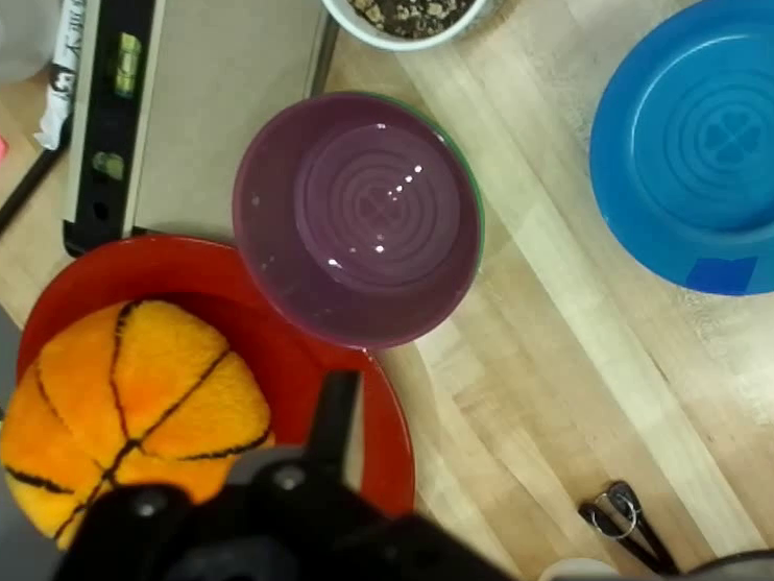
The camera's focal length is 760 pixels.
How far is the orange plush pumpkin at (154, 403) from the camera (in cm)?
37.4
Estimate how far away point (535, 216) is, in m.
0.381
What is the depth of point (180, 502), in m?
0.105
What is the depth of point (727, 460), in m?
0.400
